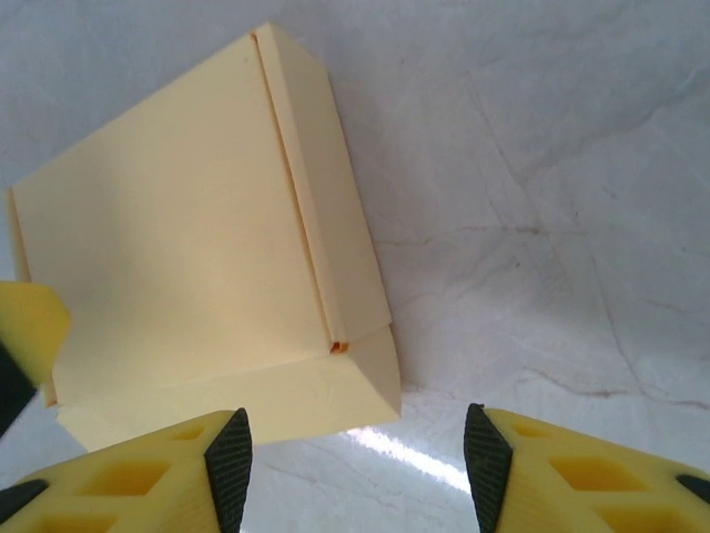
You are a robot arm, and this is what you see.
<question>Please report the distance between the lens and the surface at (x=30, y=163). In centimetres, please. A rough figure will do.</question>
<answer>That's 26 cm.</answer>
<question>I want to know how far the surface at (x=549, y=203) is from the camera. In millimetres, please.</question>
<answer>The surface at (x=549, y=203) sits about 138 mm away.</answer>
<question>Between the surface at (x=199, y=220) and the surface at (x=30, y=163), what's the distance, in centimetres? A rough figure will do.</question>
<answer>19 cm or so.</answer>
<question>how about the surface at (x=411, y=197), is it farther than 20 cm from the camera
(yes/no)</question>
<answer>no</answer>
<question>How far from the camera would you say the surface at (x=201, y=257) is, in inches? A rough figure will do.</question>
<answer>Looks like 6 in.</answer>
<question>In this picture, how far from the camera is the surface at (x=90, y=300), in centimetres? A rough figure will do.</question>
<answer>The depth is 17 cm.</answer>
